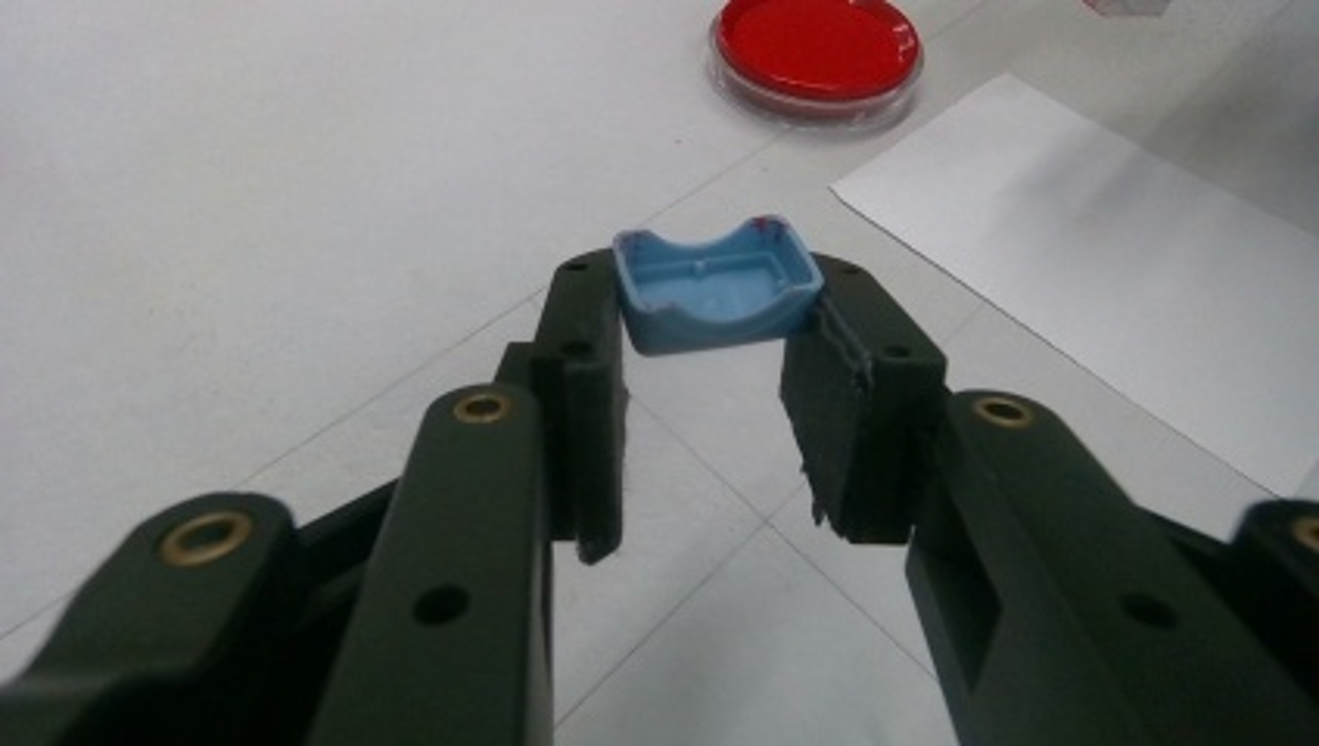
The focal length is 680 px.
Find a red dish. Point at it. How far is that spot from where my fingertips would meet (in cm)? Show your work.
Where the fingertips would meet: pixel (689, 344), depth ≈ 10.8 cm
Red dish: pixel (816, 48), depth ≈ 24.9 cm
Forward = object depth − fingertip depth = 24.9 − 10.8 = 14.1 cm
Right of the fingertips ≈ 5.3 cm
Down from the fingertips ≈ -11.6 cm
Distance = √(forward² + right² + down²) = √(14.1² + 5.3² + (-11.6)²) = 19.0 cm
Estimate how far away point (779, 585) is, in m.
0.152
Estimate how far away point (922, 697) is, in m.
0.140
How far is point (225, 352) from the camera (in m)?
0.182
